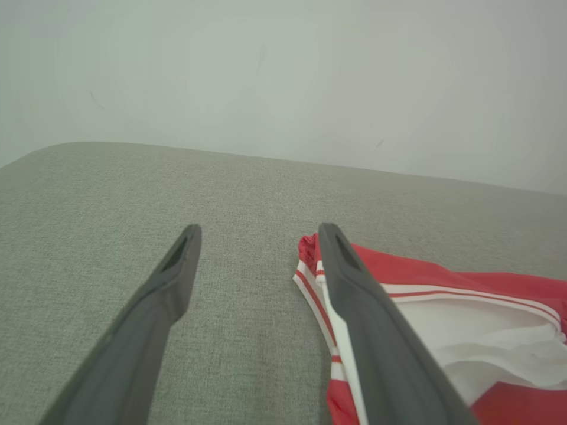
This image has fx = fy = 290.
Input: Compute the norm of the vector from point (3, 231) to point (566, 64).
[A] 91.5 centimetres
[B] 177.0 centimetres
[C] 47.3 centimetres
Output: A
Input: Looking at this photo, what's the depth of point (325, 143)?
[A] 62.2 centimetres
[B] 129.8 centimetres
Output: A
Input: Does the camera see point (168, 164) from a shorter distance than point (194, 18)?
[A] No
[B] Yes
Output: B
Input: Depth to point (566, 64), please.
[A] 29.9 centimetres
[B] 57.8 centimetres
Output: B
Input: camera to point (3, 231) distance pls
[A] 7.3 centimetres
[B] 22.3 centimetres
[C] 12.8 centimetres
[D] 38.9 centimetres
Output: B
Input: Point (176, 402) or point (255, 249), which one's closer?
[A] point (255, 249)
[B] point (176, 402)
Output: B
